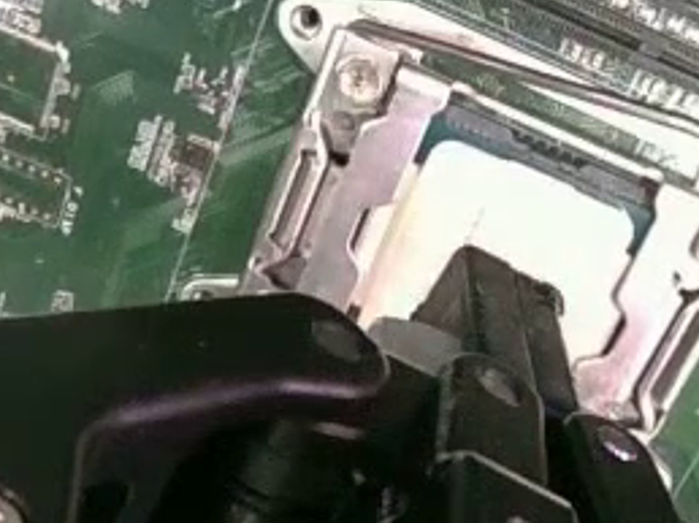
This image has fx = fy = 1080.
From the viewpoint of this photo, the surface at (266,383) is 100 mm away.
Depth-wise, the surface at (410,291) exceeds the surface at (564,480) by 80 mm.
The surface at (9,310) is at a depth of 216 mm.
Seen from the camera, of the surface at (109,52) and the surface at (540,483) the further one is the surface at (109,52).
